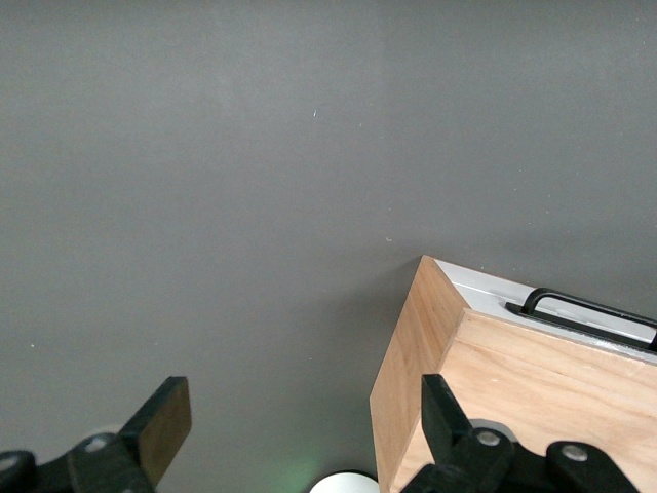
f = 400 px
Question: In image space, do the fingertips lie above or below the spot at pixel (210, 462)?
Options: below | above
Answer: above

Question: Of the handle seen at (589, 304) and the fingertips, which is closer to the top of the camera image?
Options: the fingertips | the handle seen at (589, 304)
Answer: the handle seen at (589, 304)

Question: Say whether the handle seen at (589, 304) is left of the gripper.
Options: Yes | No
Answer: No

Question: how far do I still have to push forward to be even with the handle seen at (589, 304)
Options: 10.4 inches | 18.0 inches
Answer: 10.4 inches

